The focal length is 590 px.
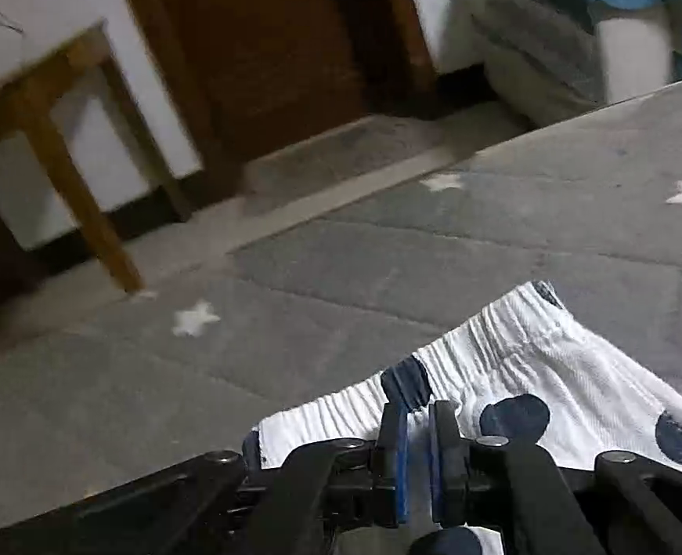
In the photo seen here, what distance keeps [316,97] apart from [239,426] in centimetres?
205.6

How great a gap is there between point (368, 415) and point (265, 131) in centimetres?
210.2

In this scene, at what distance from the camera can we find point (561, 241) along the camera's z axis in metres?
0.215

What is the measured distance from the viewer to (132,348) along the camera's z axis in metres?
0.263

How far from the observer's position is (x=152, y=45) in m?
1.728

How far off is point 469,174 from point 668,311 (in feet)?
0.443

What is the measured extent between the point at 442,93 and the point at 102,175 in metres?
1.236

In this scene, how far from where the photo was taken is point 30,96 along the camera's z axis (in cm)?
103.4

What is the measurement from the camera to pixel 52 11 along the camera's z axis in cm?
159.0

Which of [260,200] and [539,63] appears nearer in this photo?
[539,63]

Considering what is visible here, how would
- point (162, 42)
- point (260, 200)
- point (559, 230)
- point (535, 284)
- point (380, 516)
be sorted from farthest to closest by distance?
point (260, 200), point (162, 42), point (559, 230), point (535, 284), point (380, 516)

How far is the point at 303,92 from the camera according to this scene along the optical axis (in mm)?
2108

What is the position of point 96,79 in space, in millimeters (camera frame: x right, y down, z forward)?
(-832, -649, 1748)

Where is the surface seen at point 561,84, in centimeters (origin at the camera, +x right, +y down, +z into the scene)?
(52.2, -46.9, 127.5)

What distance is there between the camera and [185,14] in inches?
74.04

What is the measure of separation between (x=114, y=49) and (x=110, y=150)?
0.353 metres

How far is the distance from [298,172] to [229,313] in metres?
1.792

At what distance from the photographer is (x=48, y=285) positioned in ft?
6.812

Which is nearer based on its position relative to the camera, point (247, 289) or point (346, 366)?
point (346, 366)

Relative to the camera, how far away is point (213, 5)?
1881mm

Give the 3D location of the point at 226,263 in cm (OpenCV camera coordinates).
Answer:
(-5.8, -0.7, 29.3)

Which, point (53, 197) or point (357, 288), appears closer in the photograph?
point (357, 288)

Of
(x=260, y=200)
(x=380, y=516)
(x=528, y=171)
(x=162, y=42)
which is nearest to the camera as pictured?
(x=380, y=516)
